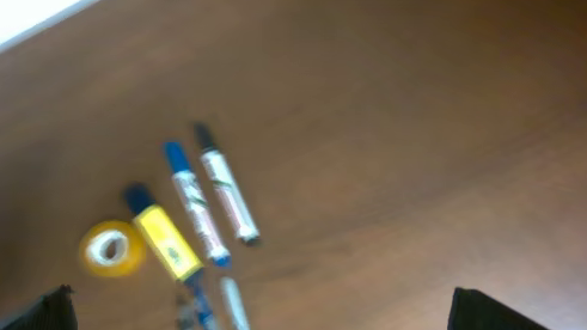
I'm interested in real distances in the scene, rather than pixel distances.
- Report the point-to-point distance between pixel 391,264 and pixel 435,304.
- The Euclidean distance from pixel 391,264 to pixel 435,304 measures 48 millimeters.
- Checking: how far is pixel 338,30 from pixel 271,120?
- Straight-line distance, pixel 338,30 to pixel 271,120: 126 millimeters.
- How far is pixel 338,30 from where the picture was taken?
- Along the camera's viewing axis, pixel 338,30 is 431 millimeters out.
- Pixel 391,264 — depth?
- The picture puts pixel 391,264 at a depth of 358 millimeters.
